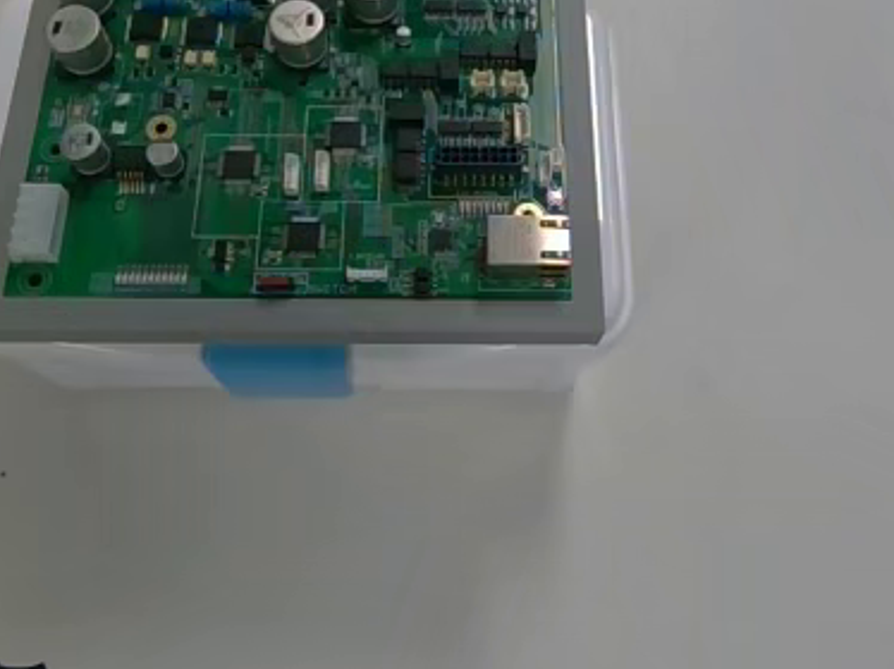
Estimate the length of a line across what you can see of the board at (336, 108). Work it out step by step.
Actual size ≈ 16.9 cm
Opposite edges: (42, 107), (561, 109)
Size in the image = √((561 − 42)² + (109 − 107)²) = 519 px
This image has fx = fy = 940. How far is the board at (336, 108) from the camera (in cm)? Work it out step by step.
Distance from the camera = focal length × actual size ÷ size in the image = 940 × 16.9 ÷ 519 = 30.6 cm
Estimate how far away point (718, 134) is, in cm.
47.4
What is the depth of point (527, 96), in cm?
31.0
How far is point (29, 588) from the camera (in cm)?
38.2
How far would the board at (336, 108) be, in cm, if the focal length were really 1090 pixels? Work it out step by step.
Distance from the camera = focal length × actual size ÷ size in the image = 1090 × 16.9 ÷ 519 = 35.5 cm
